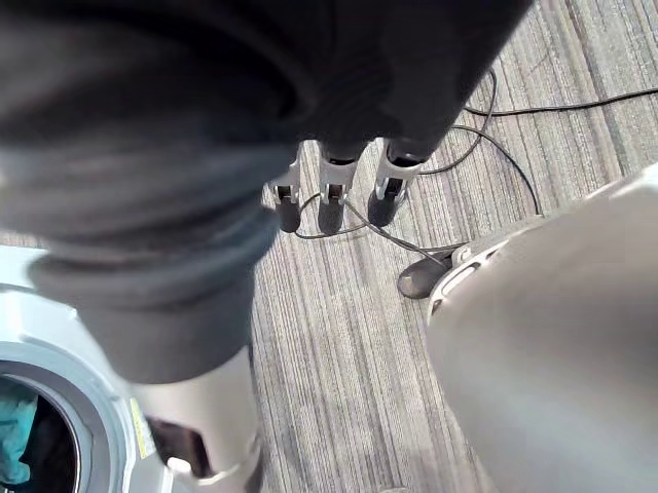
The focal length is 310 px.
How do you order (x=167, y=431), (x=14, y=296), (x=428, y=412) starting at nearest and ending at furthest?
1. (x=167, y=431)
2. (x=14, y=296)
3. (x=428, y=412)

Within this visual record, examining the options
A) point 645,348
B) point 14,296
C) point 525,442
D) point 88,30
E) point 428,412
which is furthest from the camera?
point 428,412

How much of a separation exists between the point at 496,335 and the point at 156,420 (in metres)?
0.17

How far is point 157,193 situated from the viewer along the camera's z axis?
0.05 metres

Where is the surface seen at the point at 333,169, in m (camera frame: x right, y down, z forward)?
(0.006, -0.043, 0.148)

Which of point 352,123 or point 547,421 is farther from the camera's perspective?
point 547,421

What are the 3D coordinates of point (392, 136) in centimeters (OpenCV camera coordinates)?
(2.1, -3.6, 9.1)

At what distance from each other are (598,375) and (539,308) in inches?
1.53

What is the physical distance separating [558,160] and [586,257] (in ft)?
1.71

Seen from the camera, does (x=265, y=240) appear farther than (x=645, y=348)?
No

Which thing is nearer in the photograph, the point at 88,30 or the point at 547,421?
the point at 88,30

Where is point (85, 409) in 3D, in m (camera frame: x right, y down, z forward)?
(-0.329, 0.209, 0.427)

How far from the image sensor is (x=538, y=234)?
194 mm

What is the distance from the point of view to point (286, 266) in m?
0.69

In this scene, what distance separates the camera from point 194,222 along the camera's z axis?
53 mm

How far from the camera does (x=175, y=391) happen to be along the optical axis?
6.1cm

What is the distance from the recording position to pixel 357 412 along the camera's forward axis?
2.068 ft

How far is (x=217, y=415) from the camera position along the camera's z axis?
0.07 m

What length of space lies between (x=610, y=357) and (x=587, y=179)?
0.56 meters

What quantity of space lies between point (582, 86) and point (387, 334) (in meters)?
0.56

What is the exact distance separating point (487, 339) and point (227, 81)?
189mm

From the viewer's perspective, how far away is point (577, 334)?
5.29 inches

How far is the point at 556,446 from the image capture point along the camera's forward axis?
0.13 m
